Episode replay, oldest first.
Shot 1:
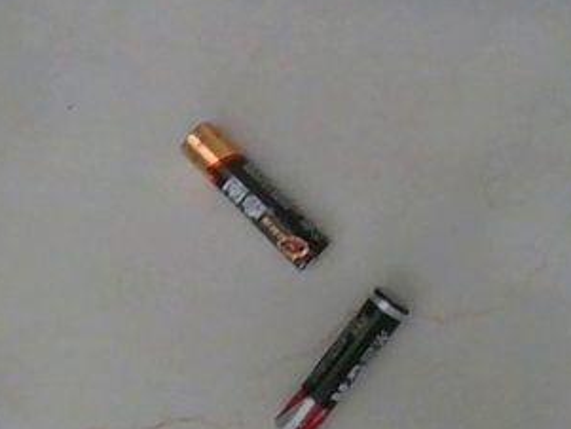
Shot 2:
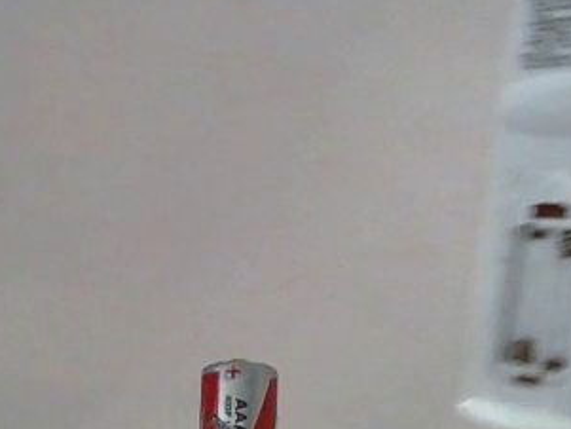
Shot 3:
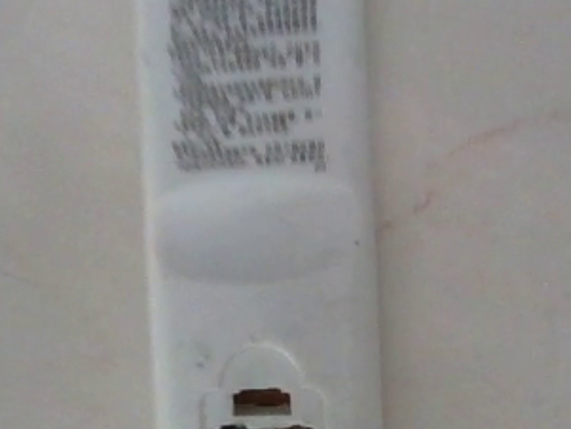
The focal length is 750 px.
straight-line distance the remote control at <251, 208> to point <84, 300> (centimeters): 5.0
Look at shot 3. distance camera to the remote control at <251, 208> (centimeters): 15.2
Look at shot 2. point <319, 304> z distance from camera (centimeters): 31.5
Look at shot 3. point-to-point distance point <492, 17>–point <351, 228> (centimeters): 5.7
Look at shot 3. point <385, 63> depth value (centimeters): 17.0
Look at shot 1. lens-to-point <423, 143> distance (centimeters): 18.2
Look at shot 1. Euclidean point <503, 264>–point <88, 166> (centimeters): 10.8
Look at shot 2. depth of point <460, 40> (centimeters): 30.2
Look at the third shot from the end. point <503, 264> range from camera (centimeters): 17.8
